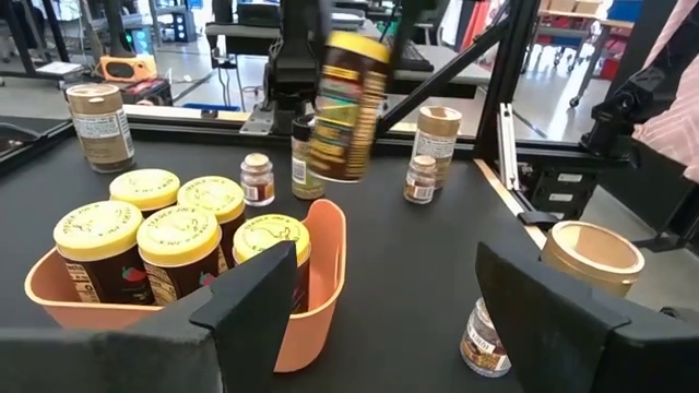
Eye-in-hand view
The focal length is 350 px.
Prompt: hey which is further back, pixel (47, 273) or pixel (152, 23)
Response: pixel (152, 23)

Prompt: Find the distance between pixel (152, 23) and pixel (531, 248). I need it in metres.
Response: 5.441

Prompt: depth of pixel (594, 214)
I need it in metres.
Response: 2.133

Prompt: Along the optical axis, what's the offset from pixel (365, 360) to pixel (531, 248)? I need it in metres.
Response: 0.147

